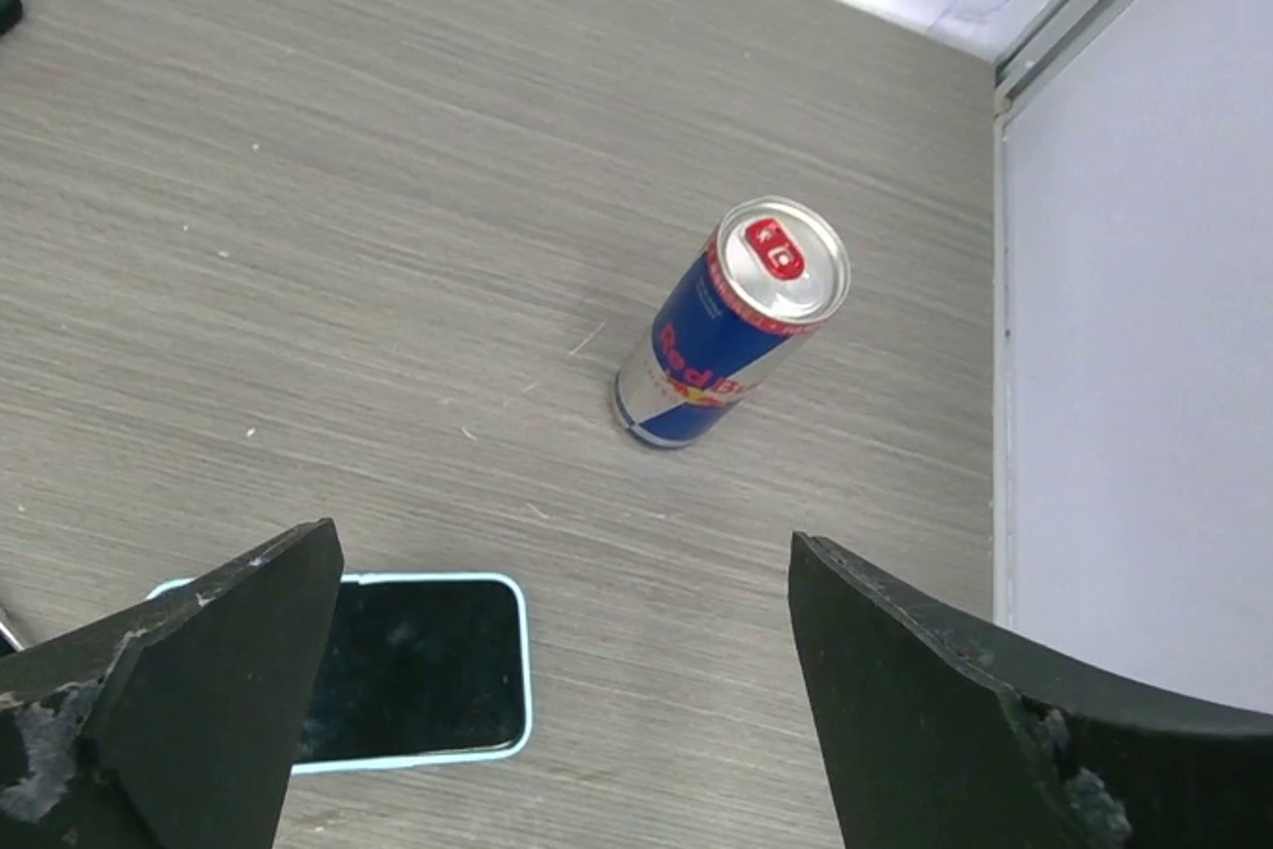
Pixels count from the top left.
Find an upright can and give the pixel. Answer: (729, 324)
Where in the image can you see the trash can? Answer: I don't see the trash can anywhere in the frame.
